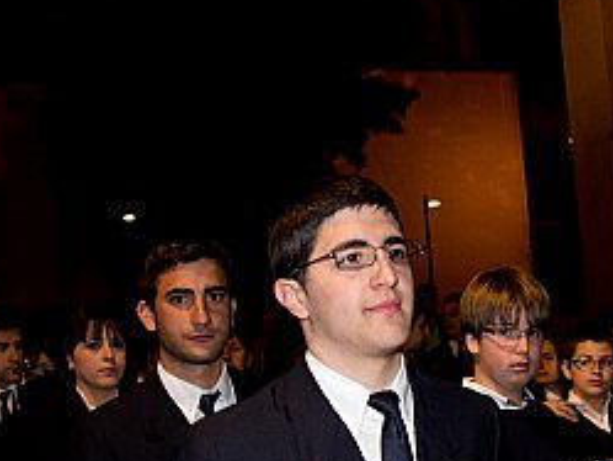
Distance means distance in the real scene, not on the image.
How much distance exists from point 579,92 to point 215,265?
76.2ft

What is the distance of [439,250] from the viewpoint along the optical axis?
111 ft

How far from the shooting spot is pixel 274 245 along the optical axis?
9.59ft

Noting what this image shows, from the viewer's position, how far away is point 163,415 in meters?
4.32

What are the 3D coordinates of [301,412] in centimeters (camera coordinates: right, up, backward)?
(-1, -43, -267)

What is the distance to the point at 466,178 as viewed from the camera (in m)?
34.5

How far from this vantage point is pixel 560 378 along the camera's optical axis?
10725 millimetres

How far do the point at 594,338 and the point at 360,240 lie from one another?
3731mm

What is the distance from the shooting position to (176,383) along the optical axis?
4.49m

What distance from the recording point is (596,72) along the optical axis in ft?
84.7

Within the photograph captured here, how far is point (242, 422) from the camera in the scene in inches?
105

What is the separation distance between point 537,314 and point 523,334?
12cm

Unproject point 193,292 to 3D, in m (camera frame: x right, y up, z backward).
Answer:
(-0.46, -0.25, -4.60)

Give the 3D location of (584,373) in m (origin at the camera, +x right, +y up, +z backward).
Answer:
(1.52, -0.78, -6.07)

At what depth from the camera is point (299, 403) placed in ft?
8.85
